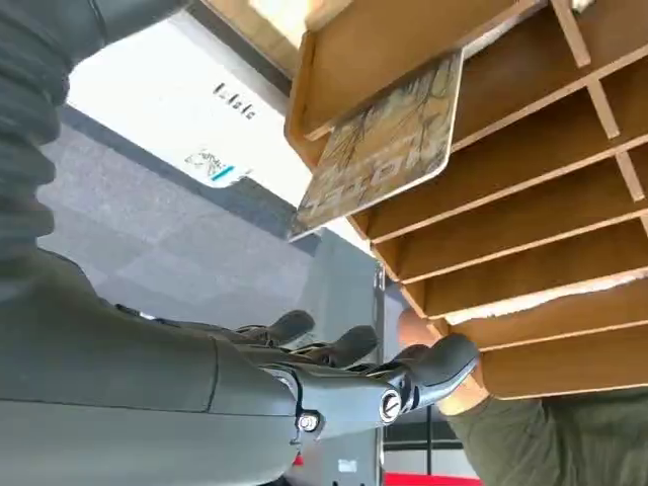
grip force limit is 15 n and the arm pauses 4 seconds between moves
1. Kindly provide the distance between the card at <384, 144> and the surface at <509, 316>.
Looks like 12.6 centimeters.
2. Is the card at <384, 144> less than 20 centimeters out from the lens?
Yes
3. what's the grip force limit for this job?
15 n
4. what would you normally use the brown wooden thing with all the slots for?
holding and sorting flat items
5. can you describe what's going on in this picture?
a grey robot hand is reaching in near a brown wooden rack with several slots, and a flat printed card is sticking out of one of them. a person's hand and green sleeve are on the far side of the rack. behind it there's a white surface and a grey tiled floor.
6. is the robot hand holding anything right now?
no, it doesn't look like it's holding anything.
